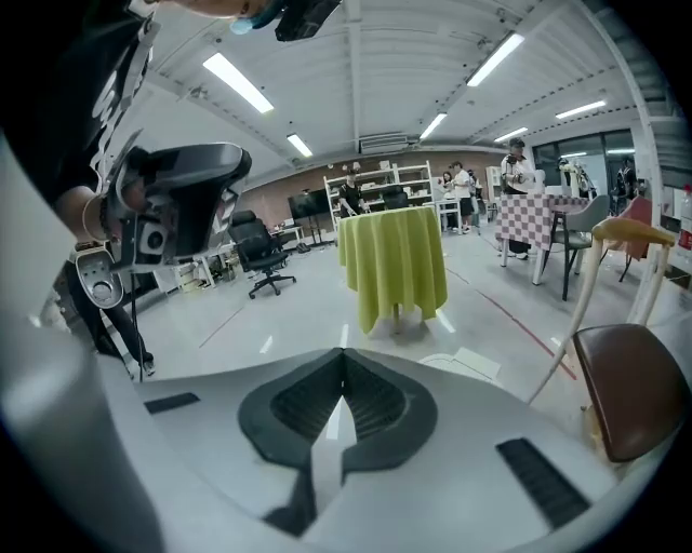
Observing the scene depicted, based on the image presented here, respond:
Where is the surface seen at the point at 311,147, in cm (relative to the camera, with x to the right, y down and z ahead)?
(-88.2, -330.8, 368.2)

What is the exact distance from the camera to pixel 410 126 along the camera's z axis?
10.200ft

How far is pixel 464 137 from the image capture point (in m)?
3.477

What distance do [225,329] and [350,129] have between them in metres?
4.504

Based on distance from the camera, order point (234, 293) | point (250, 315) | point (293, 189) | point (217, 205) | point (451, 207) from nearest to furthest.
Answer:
point (217, 205) → point (250, 315) → point (234, 293) → point (451, 207) → point (293, 189)

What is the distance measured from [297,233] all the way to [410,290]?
4.758 meters

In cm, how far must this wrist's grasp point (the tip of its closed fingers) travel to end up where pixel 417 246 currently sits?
76.9

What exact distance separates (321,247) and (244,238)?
2.935 m

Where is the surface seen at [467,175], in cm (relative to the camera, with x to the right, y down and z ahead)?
(266.5, -208.6, 273.8)

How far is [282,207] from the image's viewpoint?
504.9cm

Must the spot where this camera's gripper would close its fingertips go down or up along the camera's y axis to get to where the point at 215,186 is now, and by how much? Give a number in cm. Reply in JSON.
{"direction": "up", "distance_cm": 13.0}

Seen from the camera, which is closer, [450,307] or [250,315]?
[450,307]

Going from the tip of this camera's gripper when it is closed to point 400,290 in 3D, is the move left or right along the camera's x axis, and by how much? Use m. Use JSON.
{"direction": "right", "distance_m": 0.297}

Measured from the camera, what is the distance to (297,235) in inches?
197.01

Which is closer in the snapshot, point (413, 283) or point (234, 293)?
point (413, 283)

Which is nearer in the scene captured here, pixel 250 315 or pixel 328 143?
pixel 250 315

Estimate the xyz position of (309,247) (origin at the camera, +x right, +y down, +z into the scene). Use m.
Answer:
(-1.113, -0.739, 5.033)

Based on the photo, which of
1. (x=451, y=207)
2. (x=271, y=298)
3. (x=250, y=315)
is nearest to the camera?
(x=250, y=315)

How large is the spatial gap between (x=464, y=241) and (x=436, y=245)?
255.3 cm

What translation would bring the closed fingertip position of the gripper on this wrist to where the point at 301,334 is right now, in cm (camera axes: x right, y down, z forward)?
(-32.1, 41.9, 104.1)

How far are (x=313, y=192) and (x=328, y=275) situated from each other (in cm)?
347.0

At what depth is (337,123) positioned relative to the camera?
281.6 centimetres

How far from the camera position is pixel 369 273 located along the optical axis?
0.883m

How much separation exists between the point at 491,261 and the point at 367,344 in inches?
71.59

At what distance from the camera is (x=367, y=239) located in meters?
0.825

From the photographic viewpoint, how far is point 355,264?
937 mm

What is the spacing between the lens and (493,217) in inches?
168.76
